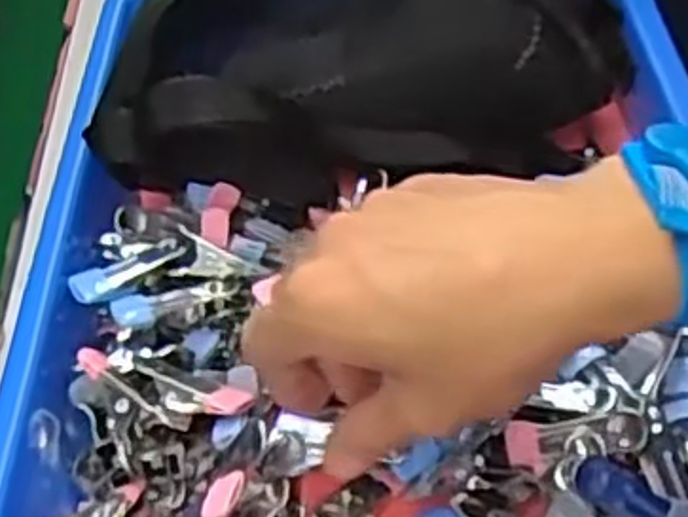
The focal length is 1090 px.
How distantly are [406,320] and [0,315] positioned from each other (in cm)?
30.6

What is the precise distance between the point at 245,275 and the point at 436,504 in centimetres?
12.6

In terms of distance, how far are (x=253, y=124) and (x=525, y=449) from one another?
0.173 meters

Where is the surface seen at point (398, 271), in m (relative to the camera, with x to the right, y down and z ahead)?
(0.016, 0.004, 0.324)

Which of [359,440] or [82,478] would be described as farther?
[82,478]

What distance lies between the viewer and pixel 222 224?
500 mm

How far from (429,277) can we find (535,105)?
9.00 inches

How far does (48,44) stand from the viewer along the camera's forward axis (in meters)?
0.812

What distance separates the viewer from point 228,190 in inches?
20.62

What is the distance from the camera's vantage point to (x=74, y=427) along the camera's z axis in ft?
1.437

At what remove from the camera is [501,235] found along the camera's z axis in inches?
12.61

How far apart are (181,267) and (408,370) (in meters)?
0.169

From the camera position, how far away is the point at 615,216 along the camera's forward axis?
0.312 metres

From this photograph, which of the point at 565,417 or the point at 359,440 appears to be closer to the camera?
the point at 359,440

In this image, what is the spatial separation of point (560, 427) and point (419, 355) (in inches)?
4.41

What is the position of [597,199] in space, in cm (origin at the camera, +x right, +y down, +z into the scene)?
(7.3, -1.7, 31.9)

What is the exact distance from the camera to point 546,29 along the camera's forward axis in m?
0.516

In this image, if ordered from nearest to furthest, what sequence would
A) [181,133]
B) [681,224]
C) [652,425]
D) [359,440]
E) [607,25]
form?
1. [681,224]
2. [359,440]
3. [652,425]
4. [181,133]
5. [607,25]

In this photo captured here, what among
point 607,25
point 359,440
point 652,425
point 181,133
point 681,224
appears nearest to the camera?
point 681,224

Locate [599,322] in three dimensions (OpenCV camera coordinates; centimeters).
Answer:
(7.2, 1.8, 31.3)

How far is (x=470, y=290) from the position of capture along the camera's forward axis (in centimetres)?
31.5

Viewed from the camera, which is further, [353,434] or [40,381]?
[40,381]

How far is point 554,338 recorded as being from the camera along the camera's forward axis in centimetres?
31.6
